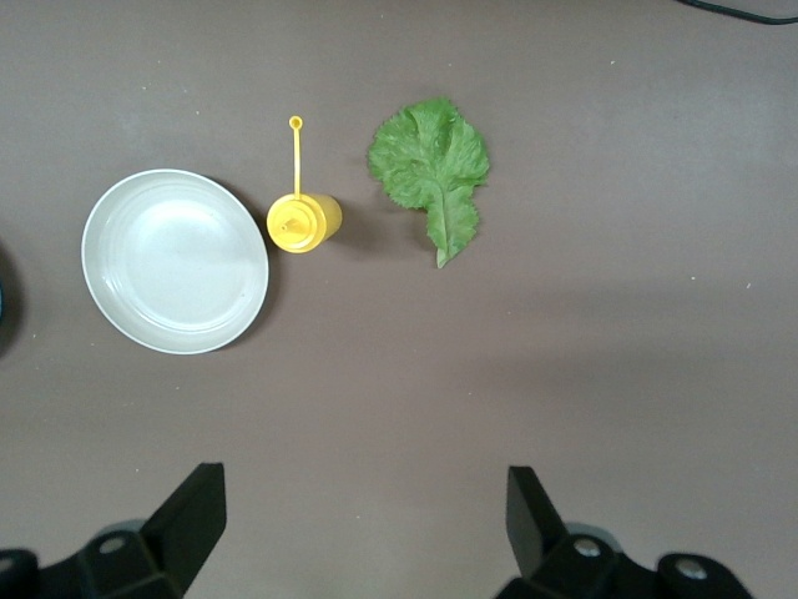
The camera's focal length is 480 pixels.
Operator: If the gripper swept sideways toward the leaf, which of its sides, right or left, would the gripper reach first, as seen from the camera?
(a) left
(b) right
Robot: a
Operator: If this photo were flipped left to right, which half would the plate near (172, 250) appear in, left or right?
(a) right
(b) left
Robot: a
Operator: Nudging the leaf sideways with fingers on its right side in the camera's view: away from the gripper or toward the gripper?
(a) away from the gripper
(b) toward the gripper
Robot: b
